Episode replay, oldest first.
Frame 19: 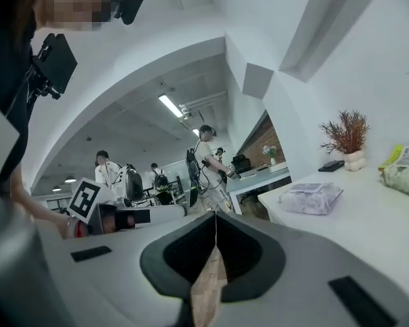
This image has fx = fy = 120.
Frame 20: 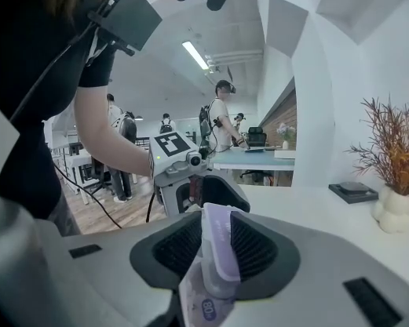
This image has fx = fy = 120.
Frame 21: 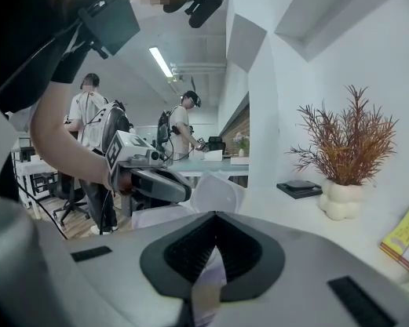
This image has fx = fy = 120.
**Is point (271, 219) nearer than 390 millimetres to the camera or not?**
yes

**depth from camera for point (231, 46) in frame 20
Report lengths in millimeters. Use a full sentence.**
Looking through the camera, point (231, 46) in frame 20 is about 1991 millimetres away.

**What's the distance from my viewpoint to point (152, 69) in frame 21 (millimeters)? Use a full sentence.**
Point (152, 69) in frame 21 has a depth from the camera of 2734 millimetres.

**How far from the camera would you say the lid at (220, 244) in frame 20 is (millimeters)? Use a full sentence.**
The lid at (220, 244) in frame 20 appears at a camera distance of 106 millimetres.

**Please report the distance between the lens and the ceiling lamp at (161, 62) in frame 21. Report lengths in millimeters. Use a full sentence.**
The ceiling lamp at (161, 62) in frame 21 lies at roughly 2177 millimetres from the camera.

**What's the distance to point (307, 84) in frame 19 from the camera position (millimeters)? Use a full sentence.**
From the lens, point (307, 84) in frame 19 is about 531 millimetres away.

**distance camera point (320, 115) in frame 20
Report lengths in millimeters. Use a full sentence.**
The camera's distance to point (320, 115) in frame 20 comes out to 322 millimetres.

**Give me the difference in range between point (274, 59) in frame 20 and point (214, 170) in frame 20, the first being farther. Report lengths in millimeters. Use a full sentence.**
The camera's distance to point (274, 59) in frame 20 is greater than its distance to point (214, 170) in frame 20 by 830 millimetres.

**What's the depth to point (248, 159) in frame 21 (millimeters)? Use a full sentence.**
Along the camera's viewing axis, point (248, 159) in frame 21 is 948 millimetres out.

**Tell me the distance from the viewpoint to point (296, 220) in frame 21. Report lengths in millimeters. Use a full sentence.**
The estimated depth of point (296, 220) in frame 21 from the camera is 200 millimetres.

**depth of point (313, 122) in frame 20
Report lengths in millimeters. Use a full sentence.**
The estimated depth of point (313, 122) in frame 20 from the camera is 387 millimetres.

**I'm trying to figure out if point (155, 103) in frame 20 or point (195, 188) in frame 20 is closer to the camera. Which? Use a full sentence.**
Weighing point (155, 103) in frame 20 against point (195, 188) in frame 20 for camera distance, the nearer is point (195, 188) in frame 20.

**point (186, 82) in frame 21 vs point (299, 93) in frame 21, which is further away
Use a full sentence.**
Of point (186, 82) in frame 21 and point (299, 93) in frame 21, the one with the larger depth is point (186, 82) in frame 21.

